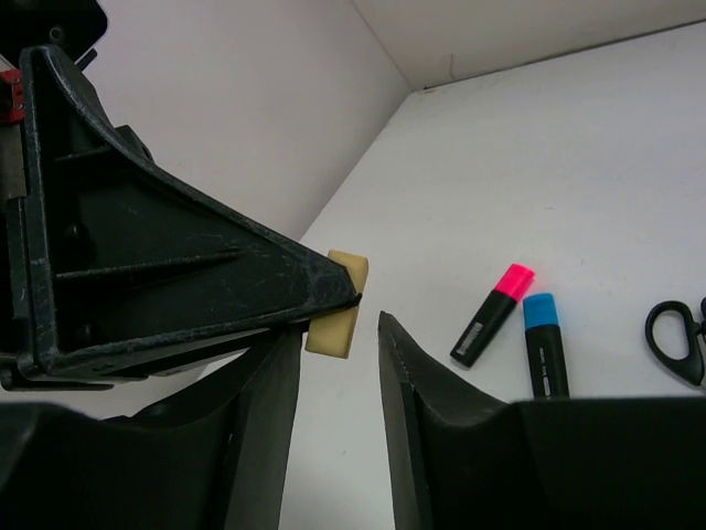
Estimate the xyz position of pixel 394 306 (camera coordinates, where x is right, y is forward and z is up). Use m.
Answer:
(0.044, 0.486, -0.043)

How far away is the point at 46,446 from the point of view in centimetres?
3.2

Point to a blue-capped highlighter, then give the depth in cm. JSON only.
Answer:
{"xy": [543, 343], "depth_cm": 33.7}

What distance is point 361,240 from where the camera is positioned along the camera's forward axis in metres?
0.609

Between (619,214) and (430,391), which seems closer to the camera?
(430,391)

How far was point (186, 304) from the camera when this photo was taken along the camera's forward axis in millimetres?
123

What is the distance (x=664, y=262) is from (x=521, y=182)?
0.606 feet

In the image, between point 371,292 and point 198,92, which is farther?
point 198,92

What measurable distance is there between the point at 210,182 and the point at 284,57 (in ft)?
0.787

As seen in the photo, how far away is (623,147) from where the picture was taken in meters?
0.428

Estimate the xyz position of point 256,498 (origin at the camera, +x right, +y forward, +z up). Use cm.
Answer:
(-1.8, 7.9, -4.2)

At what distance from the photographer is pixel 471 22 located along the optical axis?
2.166 feet

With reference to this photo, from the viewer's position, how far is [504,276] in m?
0.402

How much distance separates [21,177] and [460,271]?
395 mm

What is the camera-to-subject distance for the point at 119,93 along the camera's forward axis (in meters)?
0.573

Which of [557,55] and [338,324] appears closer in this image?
[338,324]

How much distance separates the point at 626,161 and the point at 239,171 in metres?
0.518

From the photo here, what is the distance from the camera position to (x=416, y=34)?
740 mm

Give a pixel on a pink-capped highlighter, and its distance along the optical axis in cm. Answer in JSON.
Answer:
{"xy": [493, 313], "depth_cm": 38.3}
